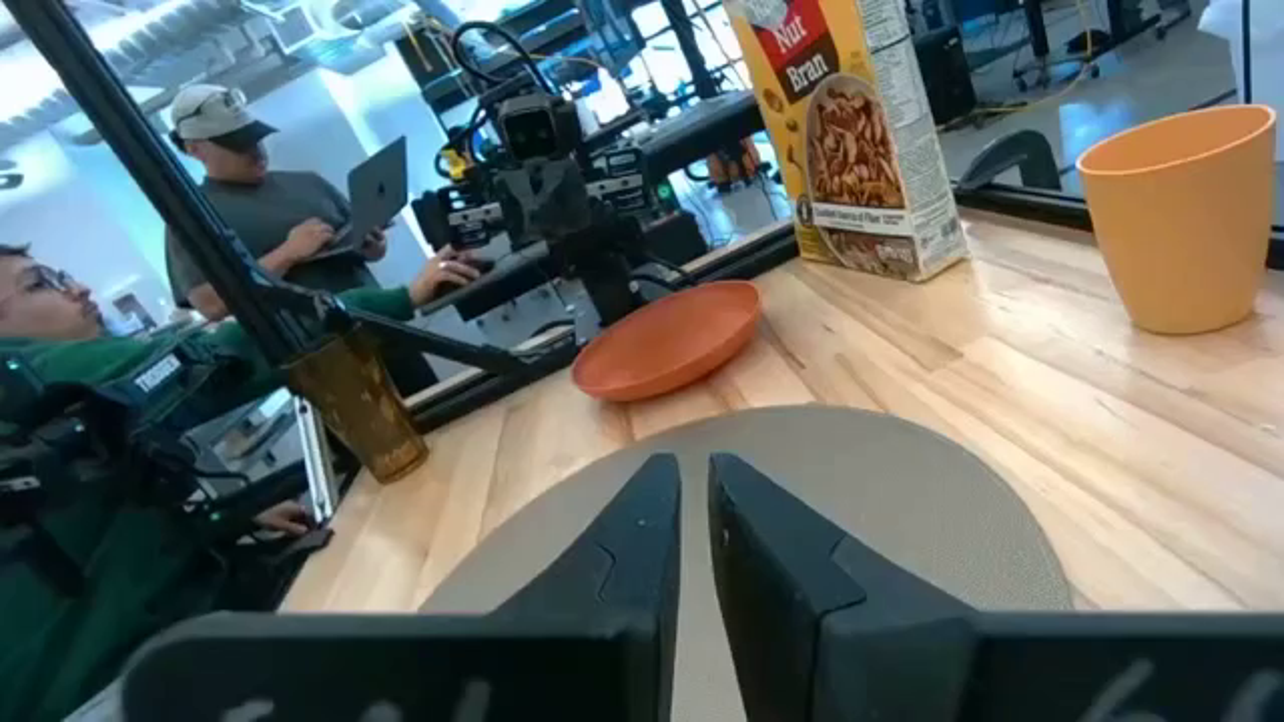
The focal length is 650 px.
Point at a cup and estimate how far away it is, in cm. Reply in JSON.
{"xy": [1178, 173], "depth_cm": 29.8}
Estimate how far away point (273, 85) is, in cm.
438.0
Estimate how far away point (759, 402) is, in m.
0.49
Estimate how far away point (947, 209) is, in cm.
52.4
